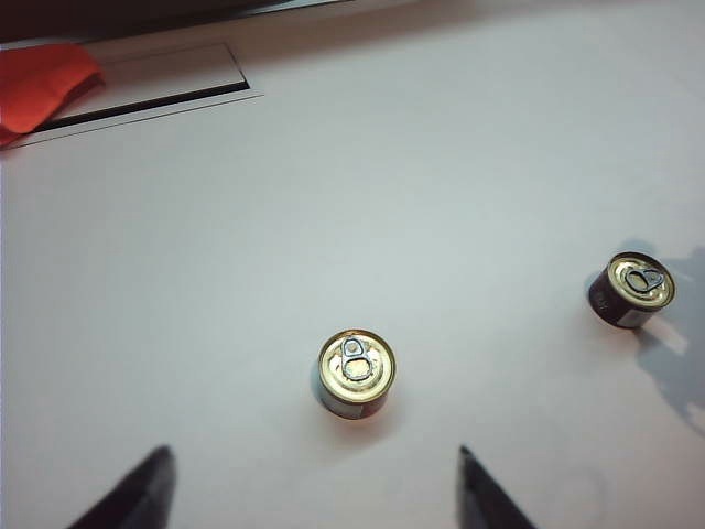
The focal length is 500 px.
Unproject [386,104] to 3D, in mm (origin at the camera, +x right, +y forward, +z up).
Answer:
(28, 570, 184)

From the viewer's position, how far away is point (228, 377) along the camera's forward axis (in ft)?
1.22

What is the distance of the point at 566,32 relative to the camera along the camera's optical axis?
689 mm

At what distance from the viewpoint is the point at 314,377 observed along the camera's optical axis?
0.38 meters

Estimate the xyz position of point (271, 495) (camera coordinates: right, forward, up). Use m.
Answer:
(-0.059, 0.330, -0.151)

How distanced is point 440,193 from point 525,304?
140 millimetres

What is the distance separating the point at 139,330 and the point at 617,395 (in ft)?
1.23

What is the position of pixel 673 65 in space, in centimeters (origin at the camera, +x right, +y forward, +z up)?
(41.3, 66.4, 26.6)

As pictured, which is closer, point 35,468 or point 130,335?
point 35,468

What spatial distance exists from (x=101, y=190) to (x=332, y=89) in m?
0.27

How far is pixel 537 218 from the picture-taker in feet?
1.60

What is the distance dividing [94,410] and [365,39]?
0.52 m

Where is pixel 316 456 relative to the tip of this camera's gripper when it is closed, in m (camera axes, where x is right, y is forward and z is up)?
(-0.022, 0.251, -0.094)

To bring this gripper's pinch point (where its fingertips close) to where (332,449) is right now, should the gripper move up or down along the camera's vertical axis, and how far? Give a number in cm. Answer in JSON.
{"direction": "down", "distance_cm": 9.0}

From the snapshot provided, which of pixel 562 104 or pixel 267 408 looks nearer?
pixel 267 408

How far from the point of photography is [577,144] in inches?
21.88

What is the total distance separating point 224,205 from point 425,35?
375mm

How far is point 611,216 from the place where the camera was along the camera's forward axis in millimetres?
498

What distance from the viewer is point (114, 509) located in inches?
3.09

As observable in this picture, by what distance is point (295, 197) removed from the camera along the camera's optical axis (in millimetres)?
480

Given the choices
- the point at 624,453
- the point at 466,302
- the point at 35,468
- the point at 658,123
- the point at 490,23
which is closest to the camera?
the point at 35,468

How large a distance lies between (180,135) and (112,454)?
31.6 cm

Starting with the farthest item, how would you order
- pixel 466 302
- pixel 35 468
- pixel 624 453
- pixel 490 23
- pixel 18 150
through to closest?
pixel 490 23 > pixel 18 150 > pixel 466 302 > pixel 624 453 > pixel 35 468

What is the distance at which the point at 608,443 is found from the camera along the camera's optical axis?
0.37 metres

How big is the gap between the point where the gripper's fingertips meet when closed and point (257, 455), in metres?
0.27

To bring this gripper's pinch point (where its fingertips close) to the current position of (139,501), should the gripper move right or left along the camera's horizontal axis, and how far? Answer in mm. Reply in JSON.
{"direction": "left", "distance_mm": 26}

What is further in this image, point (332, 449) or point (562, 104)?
point (562, 104)
